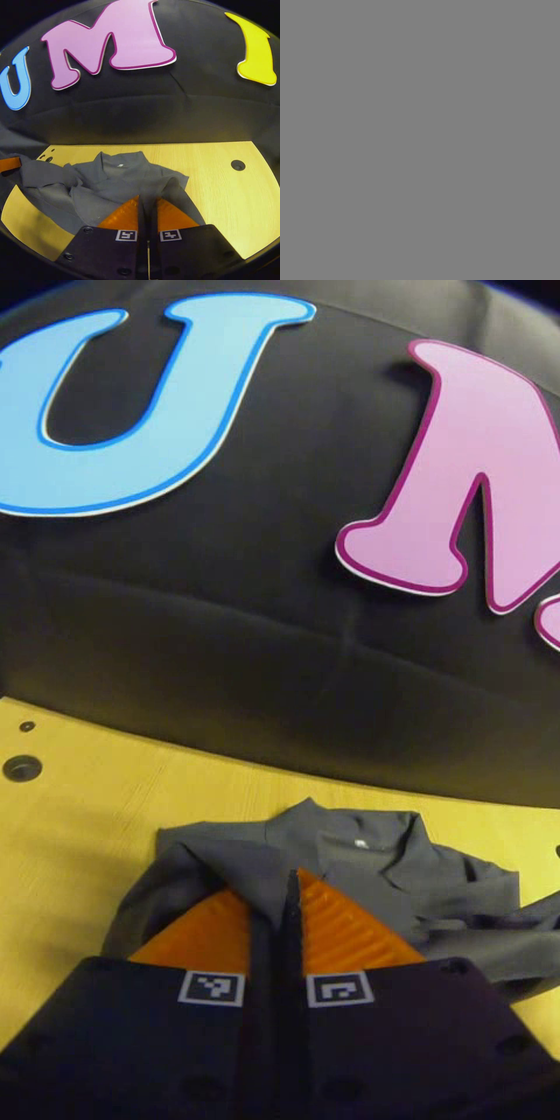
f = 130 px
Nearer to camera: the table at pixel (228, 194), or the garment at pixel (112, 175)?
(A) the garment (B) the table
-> B
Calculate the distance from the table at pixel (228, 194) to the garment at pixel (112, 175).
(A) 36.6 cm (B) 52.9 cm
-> A
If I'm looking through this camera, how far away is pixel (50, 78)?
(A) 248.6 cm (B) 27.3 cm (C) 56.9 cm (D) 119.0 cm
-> B
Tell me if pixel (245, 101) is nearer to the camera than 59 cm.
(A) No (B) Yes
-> B
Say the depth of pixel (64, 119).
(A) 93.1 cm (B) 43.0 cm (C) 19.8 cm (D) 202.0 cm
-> B
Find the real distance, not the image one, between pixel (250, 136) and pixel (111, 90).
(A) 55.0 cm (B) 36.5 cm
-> A
